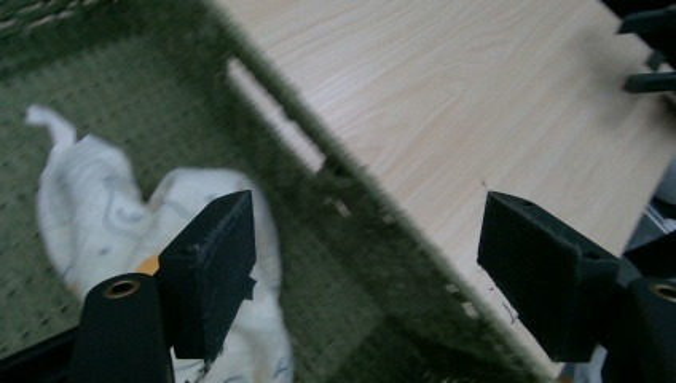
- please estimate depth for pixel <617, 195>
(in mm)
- It's 371 millimetres away.
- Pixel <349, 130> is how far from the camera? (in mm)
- The depth is 308 millimetres.
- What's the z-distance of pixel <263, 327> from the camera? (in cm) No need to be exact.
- Somewhere near 20 centimetres.
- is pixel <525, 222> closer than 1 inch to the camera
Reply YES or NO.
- NO.
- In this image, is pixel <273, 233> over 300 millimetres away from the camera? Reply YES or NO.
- NO.
